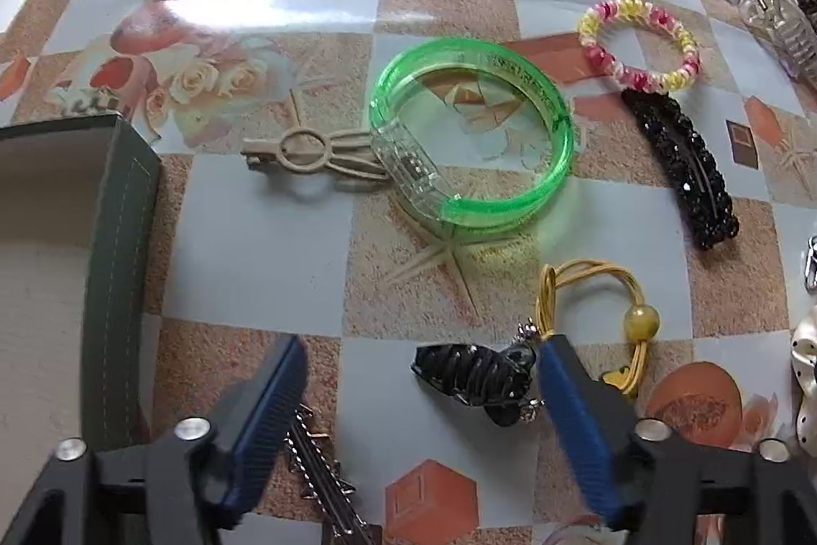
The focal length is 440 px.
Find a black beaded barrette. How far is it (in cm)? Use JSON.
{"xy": [688, 165], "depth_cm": 16.0}
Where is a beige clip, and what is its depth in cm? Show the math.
Pixel: (337, 149)
Endpoints: (242, 143), (374, 156)
Size in pixels = sqrt((374 - 242)^2 + (156 - 143)^2) = 133 px
Actual size: about 4.9 cm
Distance = focal length * actual size / size in pixels = 440 * 4.9 / 133 = 16.2 cm
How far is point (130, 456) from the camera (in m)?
0.065
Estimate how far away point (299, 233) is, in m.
0.149
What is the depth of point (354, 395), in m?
0.133
